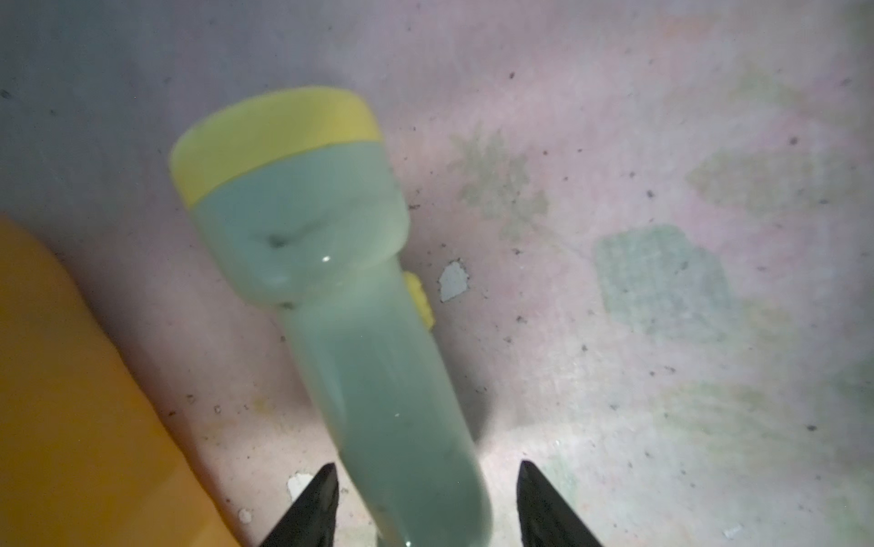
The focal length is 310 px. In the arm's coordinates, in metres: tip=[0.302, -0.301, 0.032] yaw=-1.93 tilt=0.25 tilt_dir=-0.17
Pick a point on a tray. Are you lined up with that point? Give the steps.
Tray: at (71, 379)
Going straight down, the gripper lands at: (430, 430)
Error right in the picture ≈ -0.111 m
Error up in the picture ≈ 0.026 m
Picture right, in the arm's axes = (cos(yaw), sin(yaw)) = (cos(-1.93), sin(-1.93)) = (-0.352, -0.936)
Picture up, in the arm's axes = (-sin(yaw), cos(yaw)) = (0.936, -0.352)
Move = error right × picture right + error up × picture up = -0.111 × (-0.352, -0.936) + 0.026 × (0.936, -0.352) = (0.063, 0.095) m
Goal = tip + move = (0.302, -0.301) + (0.063, 0.095) = (0.365, -0.206) m
Distance to move = √(0.063² + 0.095²) = 0.114 m
Lined up (within 0.02 m)? 0.114 ≥ 0.02, so no
